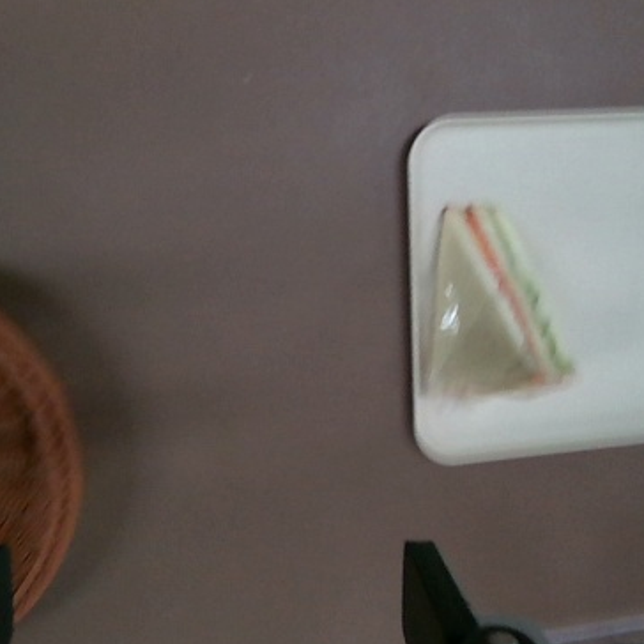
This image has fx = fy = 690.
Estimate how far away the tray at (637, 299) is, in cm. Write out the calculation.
True size ≈ 26.9 cm
Edges: (630, 110), (643, 441)
Size in pixels = √((643 − 630)² + (441 − 110)²) = 331 px
Distance from the camera = focal length × true size ÷ size in pixels = 690 × 26.9 ÷ 331 = 56.1 cm
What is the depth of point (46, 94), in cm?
46.6
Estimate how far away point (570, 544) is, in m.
0.574
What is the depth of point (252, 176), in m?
0.494
